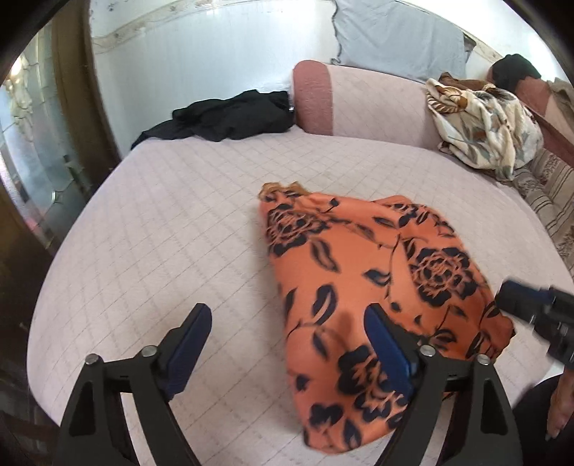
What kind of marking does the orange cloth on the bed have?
It has a dark floral and leaf pattern.
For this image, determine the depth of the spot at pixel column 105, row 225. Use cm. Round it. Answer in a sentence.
I'd say 30cm.
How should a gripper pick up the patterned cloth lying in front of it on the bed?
Pinch a loose fold or edge of the fabric and lift it gently, without catching the bedding underneath.
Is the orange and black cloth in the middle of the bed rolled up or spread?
Spread
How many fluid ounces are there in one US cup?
8 fluid ounces
